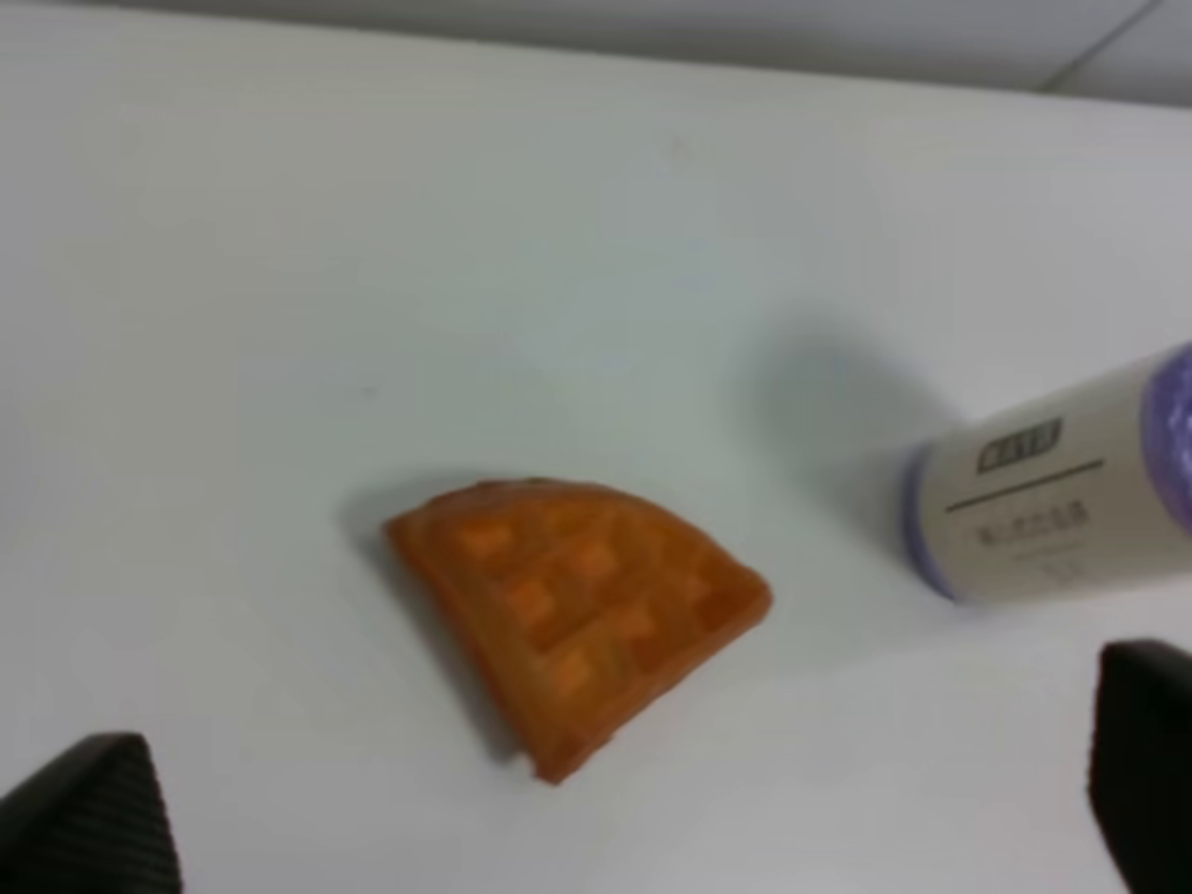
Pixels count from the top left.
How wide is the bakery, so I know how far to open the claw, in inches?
2.8
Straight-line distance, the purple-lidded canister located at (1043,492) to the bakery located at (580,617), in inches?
5.3
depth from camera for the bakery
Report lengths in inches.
11.6
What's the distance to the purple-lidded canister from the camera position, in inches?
12.6
